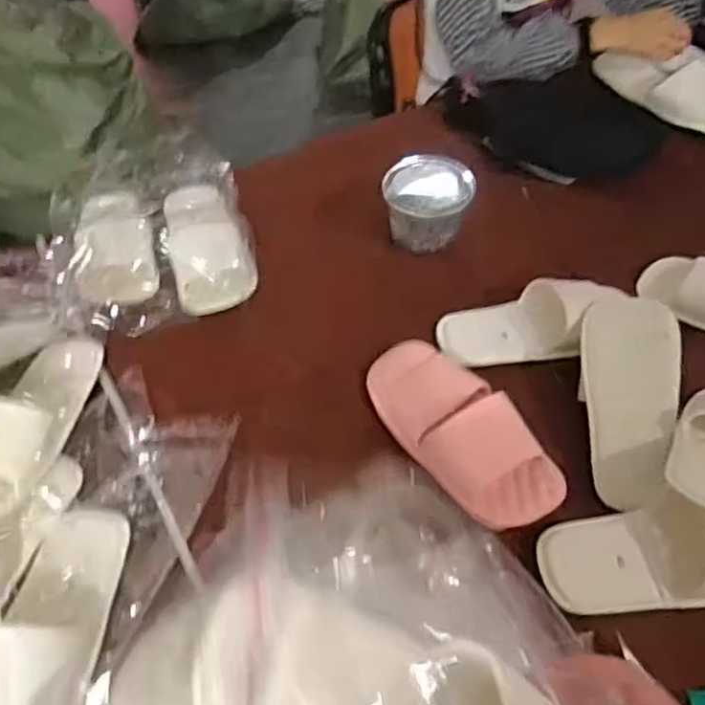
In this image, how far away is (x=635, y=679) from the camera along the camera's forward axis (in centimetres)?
35.6

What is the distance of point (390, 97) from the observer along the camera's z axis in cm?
140.8

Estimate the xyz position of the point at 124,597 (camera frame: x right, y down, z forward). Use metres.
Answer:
(-0.205, 0.220, 0.637)

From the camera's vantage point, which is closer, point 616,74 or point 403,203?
point 403,203

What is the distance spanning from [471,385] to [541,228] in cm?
32.9

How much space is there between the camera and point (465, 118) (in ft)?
3.69

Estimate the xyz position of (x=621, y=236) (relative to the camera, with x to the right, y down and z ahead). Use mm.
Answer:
(353, -152, 930)

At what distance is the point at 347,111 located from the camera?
2312 mm

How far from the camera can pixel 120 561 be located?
2.171ft

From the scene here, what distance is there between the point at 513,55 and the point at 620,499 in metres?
0.74

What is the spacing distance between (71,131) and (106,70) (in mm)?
148

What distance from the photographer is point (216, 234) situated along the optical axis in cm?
90.5

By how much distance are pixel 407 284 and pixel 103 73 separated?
94.9cm

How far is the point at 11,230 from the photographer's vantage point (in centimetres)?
160.4

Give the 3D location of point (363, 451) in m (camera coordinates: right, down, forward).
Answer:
(0.012, 0.102, 0.730)

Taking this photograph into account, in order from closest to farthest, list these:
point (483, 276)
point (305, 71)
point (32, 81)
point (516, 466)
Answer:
point (516, 466)
point (483, 276)
point (32, 81)
point (305, 71)

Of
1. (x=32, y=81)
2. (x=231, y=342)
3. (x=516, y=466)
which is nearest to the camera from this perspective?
(x=516, y=466)

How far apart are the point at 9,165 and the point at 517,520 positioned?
1.38 meters

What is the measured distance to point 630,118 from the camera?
3.548 ft

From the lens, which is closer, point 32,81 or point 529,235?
point 529,235

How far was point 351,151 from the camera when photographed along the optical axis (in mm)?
1083

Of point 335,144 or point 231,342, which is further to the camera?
point 335,144

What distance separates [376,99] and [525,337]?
0.80m
